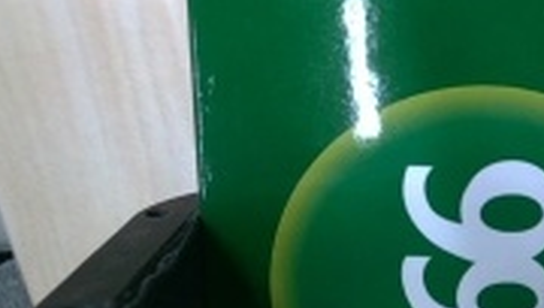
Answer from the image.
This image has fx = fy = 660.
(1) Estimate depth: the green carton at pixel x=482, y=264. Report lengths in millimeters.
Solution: Roughly 79 mm.
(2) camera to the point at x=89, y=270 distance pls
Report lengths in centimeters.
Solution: 8.0 cm.
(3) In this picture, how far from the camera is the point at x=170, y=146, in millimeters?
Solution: I'd estimate 212 mm.
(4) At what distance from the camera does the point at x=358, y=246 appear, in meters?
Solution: The point at x=358, y=246 sits about 0.084 m away.
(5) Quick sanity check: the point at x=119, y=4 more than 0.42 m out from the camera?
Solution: No.
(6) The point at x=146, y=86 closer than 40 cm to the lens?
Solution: Yes.
